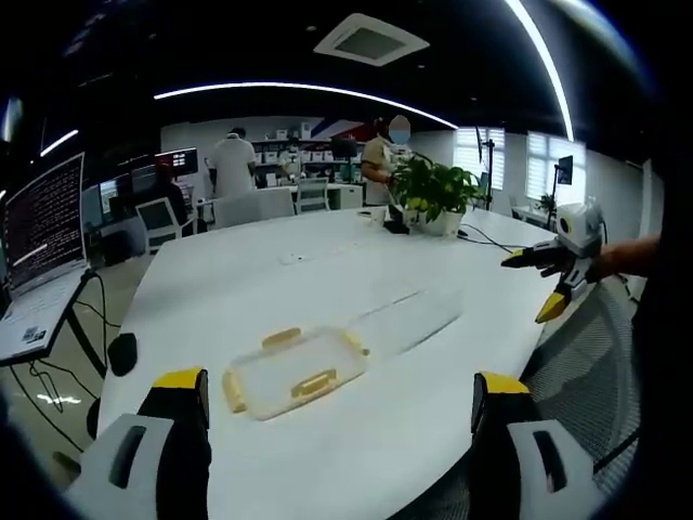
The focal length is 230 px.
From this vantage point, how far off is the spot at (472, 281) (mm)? 518 millimetres
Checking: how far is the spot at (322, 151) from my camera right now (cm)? 526.7 centimetres
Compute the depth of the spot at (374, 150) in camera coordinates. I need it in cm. 166.8 centimetres
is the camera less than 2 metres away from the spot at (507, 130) nope
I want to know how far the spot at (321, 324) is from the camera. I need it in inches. 15.0 inches
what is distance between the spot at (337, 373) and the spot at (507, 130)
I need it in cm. 602.7 centimetres
